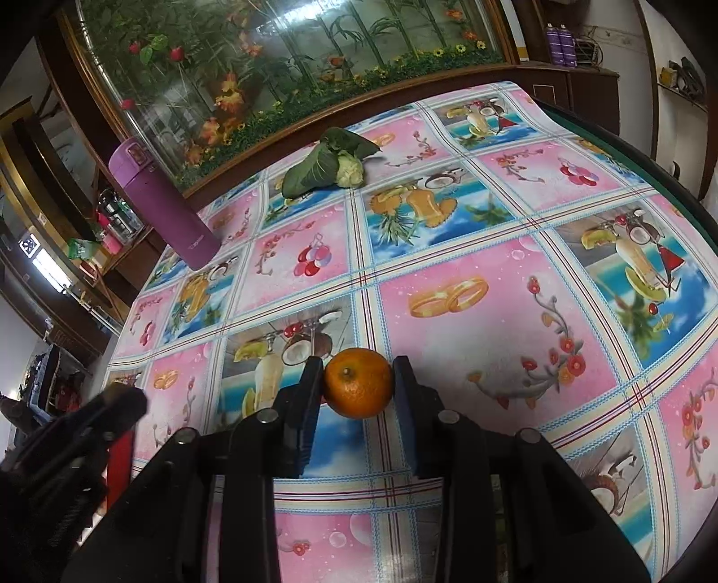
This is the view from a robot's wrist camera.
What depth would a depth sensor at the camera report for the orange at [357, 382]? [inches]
4.1 inches

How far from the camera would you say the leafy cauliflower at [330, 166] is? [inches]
12.0 inches

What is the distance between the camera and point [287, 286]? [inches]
9.8 inches

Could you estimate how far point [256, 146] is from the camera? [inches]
40.1 inches

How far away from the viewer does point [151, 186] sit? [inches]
10.6 inches

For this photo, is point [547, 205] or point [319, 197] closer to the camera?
point [547, 205]

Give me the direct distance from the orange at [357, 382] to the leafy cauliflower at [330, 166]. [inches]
11.0 inches

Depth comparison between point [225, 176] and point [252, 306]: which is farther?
point [225, 176]

